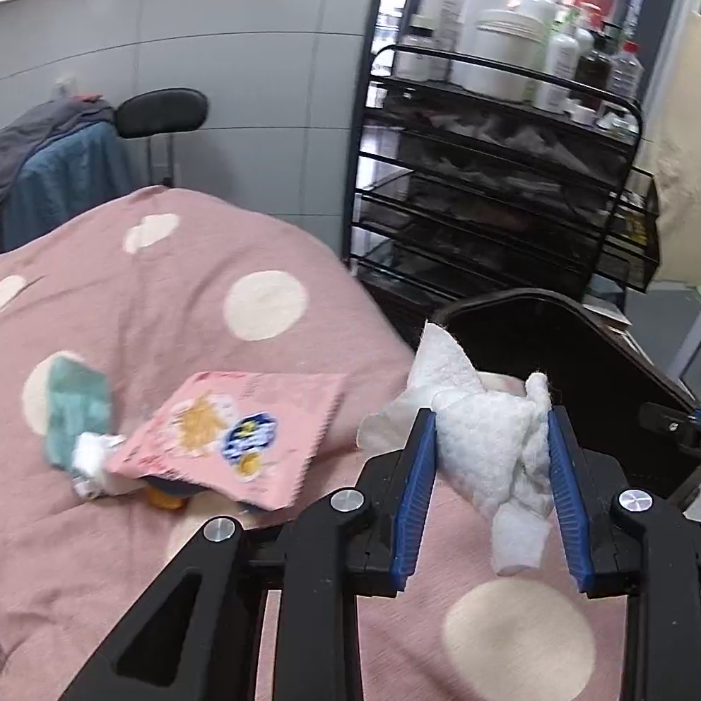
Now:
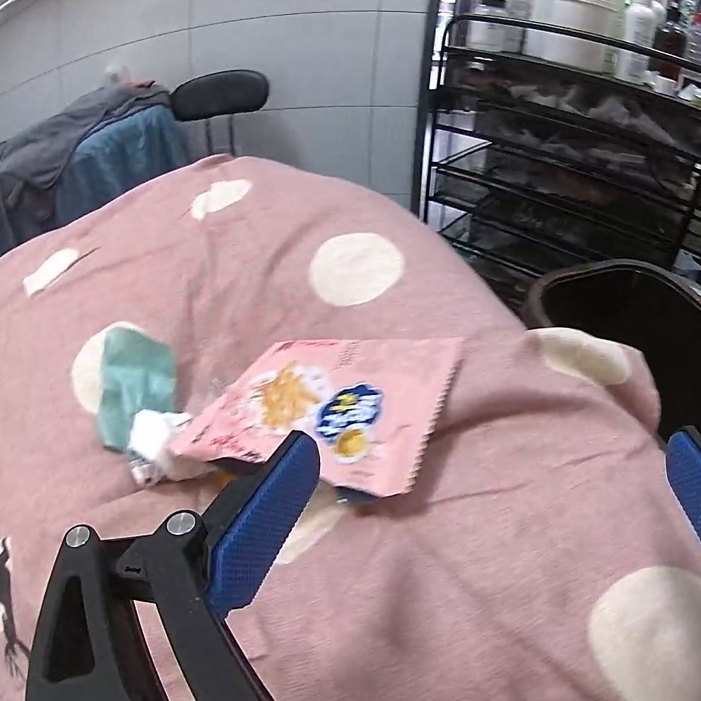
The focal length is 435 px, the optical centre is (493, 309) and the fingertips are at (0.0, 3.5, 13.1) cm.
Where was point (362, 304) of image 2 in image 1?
[269, 338]
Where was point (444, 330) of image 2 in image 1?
[336, 364]
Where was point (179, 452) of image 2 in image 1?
[113, 470]
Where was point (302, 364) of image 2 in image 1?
[215, 393]
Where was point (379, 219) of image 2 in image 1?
[291, 256]
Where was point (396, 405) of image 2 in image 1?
[287, 432]
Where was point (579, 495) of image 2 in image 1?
[440, 513]
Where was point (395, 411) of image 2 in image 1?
[285, 437]
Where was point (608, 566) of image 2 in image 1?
[464, 576]
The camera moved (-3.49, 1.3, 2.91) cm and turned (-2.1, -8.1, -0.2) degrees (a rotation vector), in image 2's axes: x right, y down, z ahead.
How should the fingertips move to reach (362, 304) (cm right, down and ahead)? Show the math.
Same point in image 1: (269, 338)
Lens distortion: too large to triangulate
Depth ≈ 26.8 cm
Right of the camera ≈ -8.3 cm
Down from the camera ≈ -0.3 cm
From the fingertips = (right, down, depth) - fingertips = (-8.3, -0.3, 26.8) - (0.0, 3.5, 13.1) = (-8.3, -3.8, 13.7) cm
If I closed now, would that point be between the fingertips? no
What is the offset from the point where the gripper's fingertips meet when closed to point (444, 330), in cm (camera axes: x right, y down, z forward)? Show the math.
Same point in image 1: (336, 364)
Lens distortion: too large to triangulate
Depth ≈ 25.2 cm
Right of the camera = (x - centre x) * depth / focal length = (444 - 493) * 25.2 / 435 = -2.8 cm
Down from the camera = (y - centre y) * depth / focal length = (330 - 309) * 25.2 / 435 = 1.2 cm
From the fingertips = (right, down, depth) - fingertips = (-2.8, 1.2, 25.2) - (0.0, 3.5, 13.1) = (-2.8, -2.3, 12.1) cm
If I closed now, would that point be between the fingertips? no
